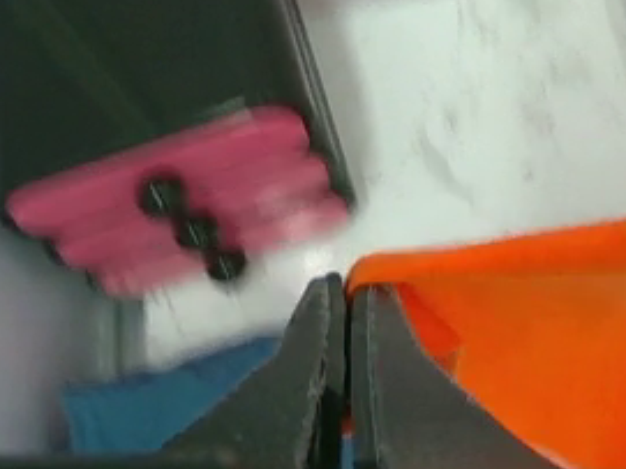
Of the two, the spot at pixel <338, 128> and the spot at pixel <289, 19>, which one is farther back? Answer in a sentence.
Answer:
It's the spot at pixel <338, 128>.
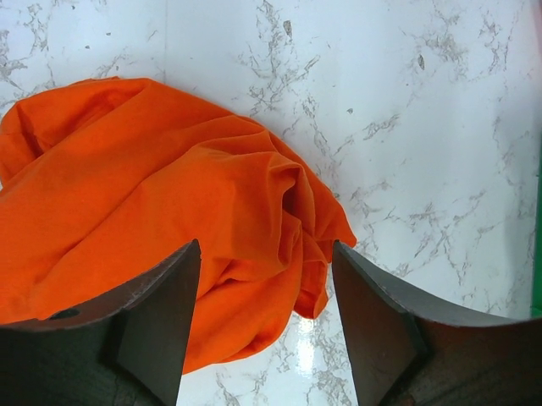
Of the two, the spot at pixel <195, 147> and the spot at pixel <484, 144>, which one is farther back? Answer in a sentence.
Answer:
It's the spot at pixel <484, 144>.
